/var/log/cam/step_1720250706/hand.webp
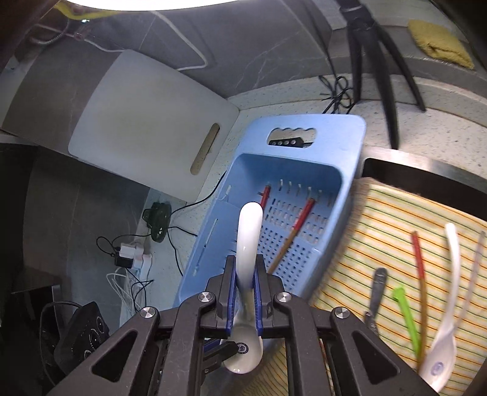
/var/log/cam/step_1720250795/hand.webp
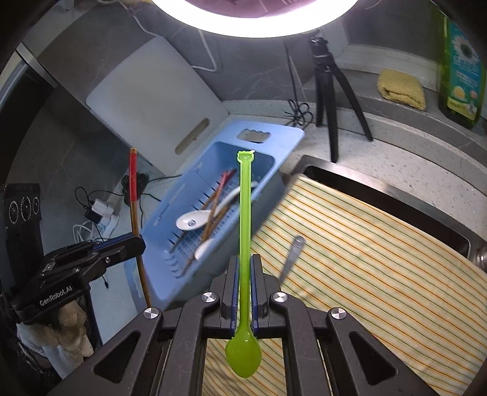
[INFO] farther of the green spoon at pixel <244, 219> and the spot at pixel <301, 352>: the green spoon at pixel <244, 219>
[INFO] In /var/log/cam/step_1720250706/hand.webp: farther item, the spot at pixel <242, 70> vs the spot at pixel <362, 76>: the spot at pixel <242, 70>
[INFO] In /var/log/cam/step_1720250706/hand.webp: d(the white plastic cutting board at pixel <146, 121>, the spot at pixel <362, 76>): 42.4 centimetres
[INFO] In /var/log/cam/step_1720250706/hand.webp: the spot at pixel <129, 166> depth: 35.4 centimetres
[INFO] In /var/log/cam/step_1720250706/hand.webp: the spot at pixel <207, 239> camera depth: 28.5 centimetres
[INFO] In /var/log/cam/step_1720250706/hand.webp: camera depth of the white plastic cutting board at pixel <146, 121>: 34.2 centimetres
